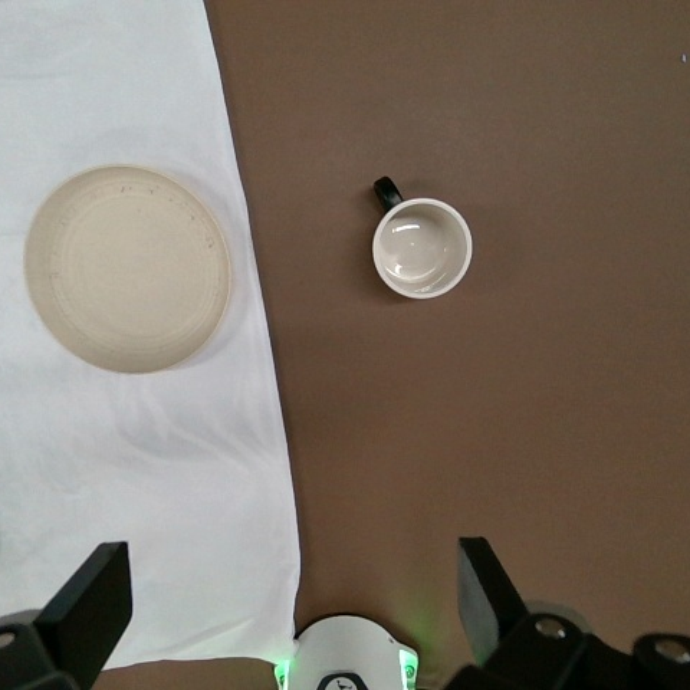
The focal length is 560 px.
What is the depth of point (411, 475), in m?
0.667
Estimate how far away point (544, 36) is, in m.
0.564
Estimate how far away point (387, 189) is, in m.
0.576
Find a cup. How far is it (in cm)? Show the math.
Location: (421, 240)
Edge pixels: (421, 298), (423, 199)
Apparent span = sqrt((423 - 421)^2 + (298 - 199)^2) = 99 px
Real span ≈ 10.4 cm
Distance from the camera = focal length * real span / apparent span = 560 * 10.4 / 99 = 58.8 cm
